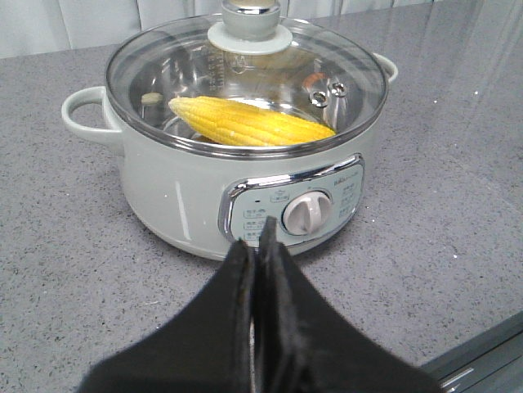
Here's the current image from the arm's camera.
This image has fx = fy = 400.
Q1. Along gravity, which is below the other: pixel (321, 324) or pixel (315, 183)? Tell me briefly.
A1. The one that's lower is pixel (315, 183).

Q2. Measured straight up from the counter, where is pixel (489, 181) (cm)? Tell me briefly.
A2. Pixel (489, 181) is 0.0 cm above the counter.

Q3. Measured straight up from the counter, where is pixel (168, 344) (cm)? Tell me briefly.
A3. Measured up from the counter, pixel (168, 344) is at 23.6 cm.

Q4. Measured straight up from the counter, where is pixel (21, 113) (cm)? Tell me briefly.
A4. Relative to the counter, the height of pixel (21, 113) is 0.0 cm.

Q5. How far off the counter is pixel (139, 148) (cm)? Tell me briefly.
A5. Measured up from the counter, pixel (139, 148) is at 11.8 cm.

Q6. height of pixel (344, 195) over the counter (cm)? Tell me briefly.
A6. Pixel (344, 195) is 8.5 cm above the counter.

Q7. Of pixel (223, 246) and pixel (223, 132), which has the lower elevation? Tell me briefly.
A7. The one that's lower is pixel (223, 246).

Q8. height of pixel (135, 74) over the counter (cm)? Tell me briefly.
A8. Pixel (135, 74) is 12.4 cm above the counter.

